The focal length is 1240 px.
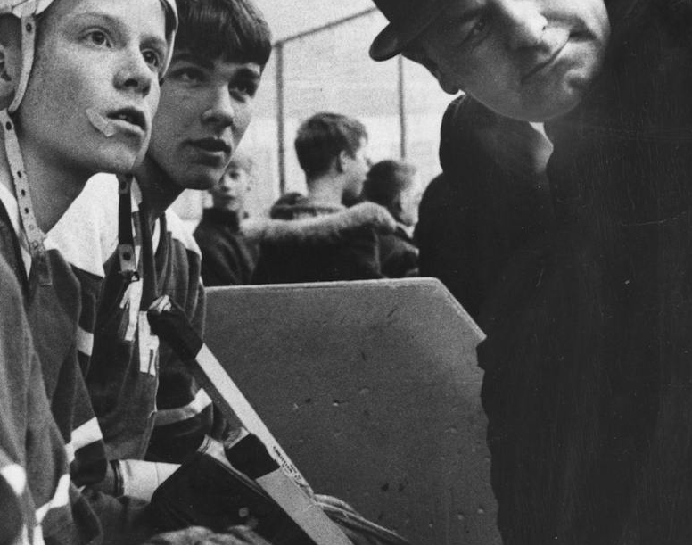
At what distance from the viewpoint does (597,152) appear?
4.72 feet

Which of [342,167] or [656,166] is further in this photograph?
[342,167]

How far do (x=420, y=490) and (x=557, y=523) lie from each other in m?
0.41

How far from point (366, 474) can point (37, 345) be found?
89 centimetres

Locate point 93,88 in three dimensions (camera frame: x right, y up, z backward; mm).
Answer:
(-267, 194, -1301)

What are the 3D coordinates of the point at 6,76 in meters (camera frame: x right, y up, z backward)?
(-0.37, 0.21, -1.34)

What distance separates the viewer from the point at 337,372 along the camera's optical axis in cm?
206

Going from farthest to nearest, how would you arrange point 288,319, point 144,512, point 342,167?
point 288,319, point 342,167, point 144,512

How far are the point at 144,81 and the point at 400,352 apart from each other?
0.88 meters

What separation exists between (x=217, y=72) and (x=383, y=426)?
28.2 inches

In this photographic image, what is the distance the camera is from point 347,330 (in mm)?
2055

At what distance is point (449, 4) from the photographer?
4.58ft

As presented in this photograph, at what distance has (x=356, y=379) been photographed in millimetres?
2060

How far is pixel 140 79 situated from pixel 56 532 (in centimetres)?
53

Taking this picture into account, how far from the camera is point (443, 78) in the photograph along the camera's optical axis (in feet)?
4.79

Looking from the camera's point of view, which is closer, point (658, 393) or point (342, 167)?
point (658, 393)

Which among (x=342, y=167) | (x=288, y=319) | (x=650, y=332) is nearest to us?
(x=650, y=332)

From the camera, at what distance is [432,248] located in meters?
2.05

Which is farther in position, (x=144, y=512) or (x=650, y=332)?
(x=650, y=332)

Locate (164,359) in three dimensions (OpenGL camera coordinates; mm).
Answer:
(-242, -115, -1640)

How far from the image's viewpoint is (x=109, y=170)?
1.36 m

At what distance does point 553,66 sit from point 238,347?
2.64 ft

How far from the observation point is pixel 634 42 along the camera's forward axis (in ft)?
4.59
